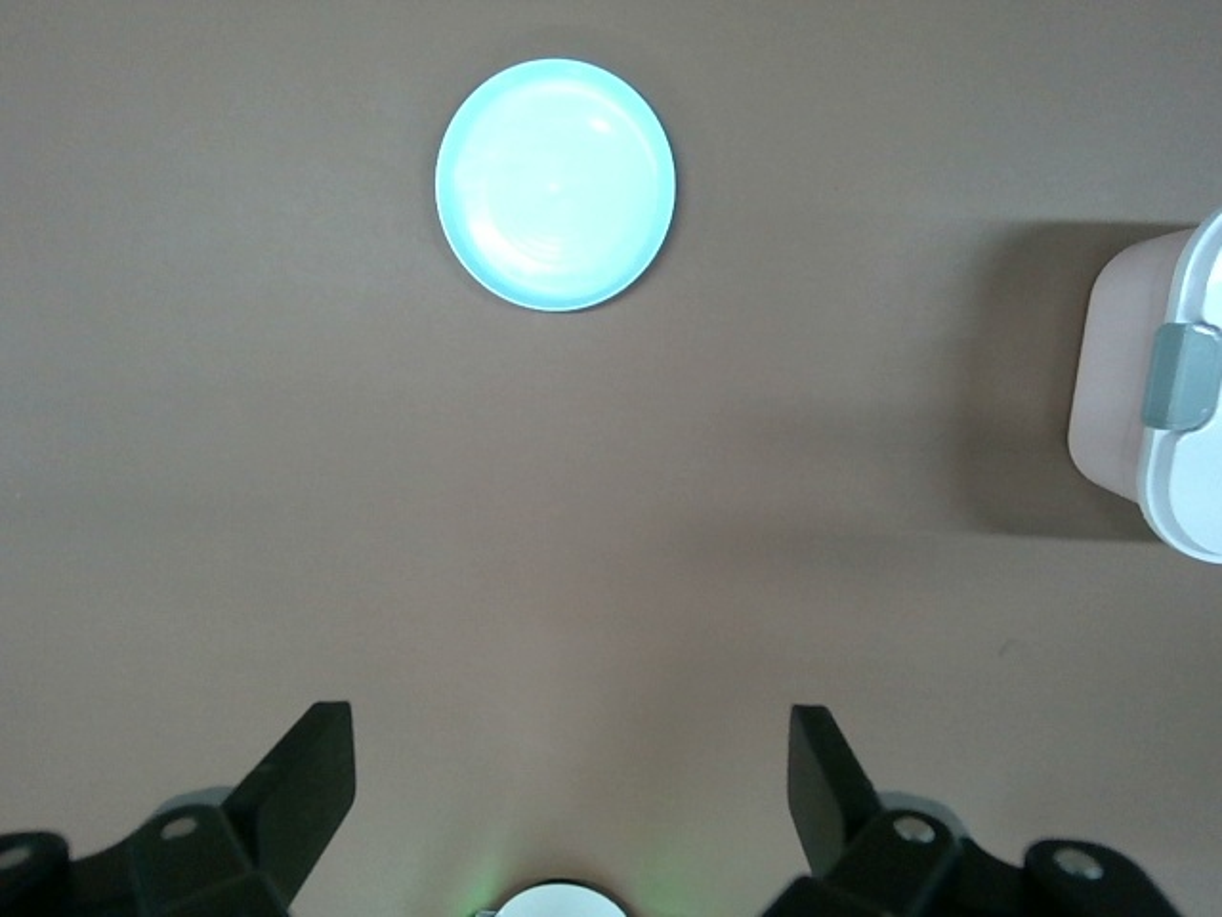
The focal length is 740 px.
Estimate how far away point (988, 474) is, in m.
0.618
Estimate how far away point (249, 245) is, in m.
0.599
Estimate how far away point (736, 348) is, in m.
0.604
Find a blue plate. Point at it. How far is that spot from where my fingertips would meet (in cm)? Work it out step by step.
Where the fingertips would meet: at (570, 746), depth ≈ 16.4 cm
Blue plate: at (554, 161), depth ≈ 57.5 cm
Ahead = object depth - fingertip depth = 57.5 - 16.4 = 41.1 cm
Right of the fingertips ≈ -3.8 cm
Down from the fingertips ≈ -30.0 cm
Straight-line distance = √(ahead² + right² + down²) = √(41.1² + (-3.8)² + (-30.0)²) = 51.0 cm
